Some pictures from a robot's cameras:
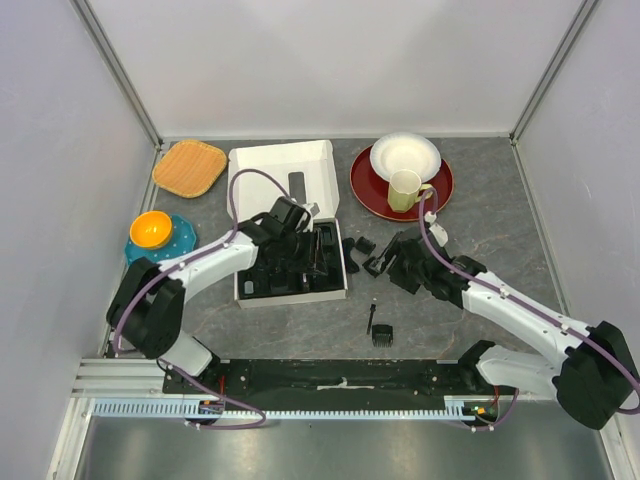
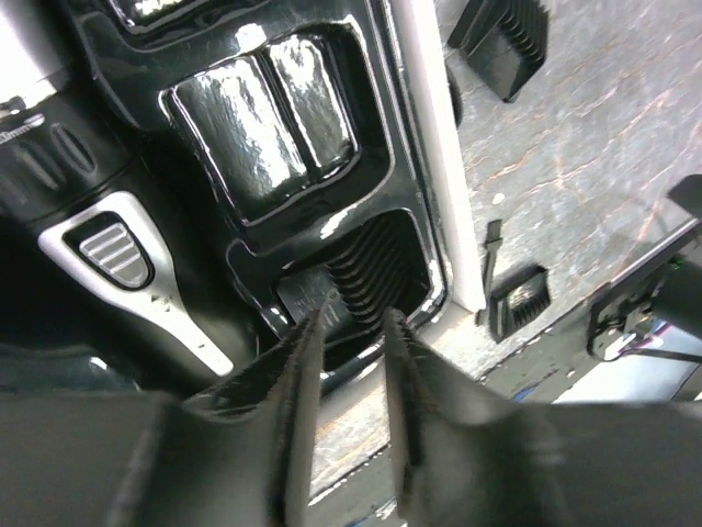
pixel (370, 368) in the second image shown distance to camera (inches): 6.8
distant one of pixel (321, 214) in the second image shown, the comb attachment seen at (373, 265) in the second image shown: comb attachment seen at (373, 265) in the second image shown
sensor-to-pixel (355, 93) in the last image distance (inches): 4.8
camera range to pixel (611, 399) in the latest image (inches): 20.6
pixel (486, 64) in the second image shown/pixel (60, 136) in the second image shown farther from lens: pixel (486, 64) in the second image shown
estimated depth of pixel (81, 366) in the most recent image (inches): 4.5
